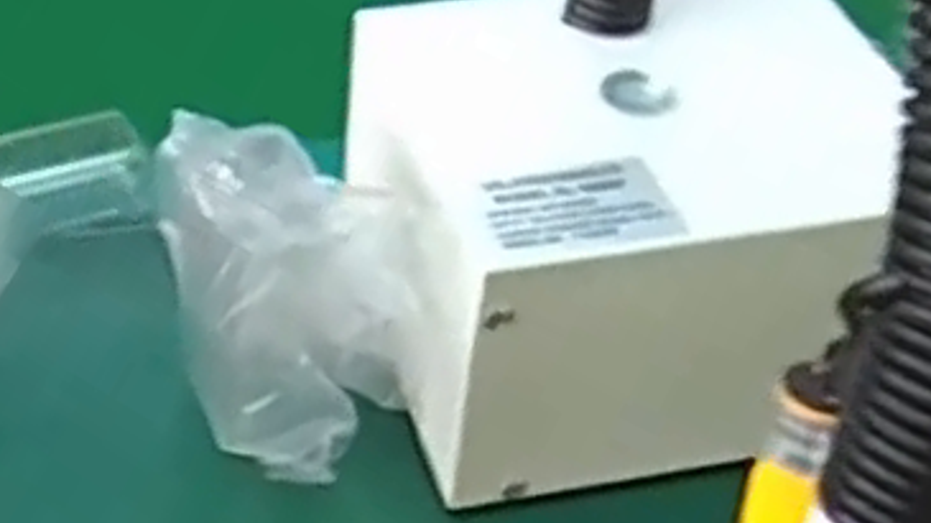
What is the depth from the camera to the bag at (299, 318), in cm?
45.8
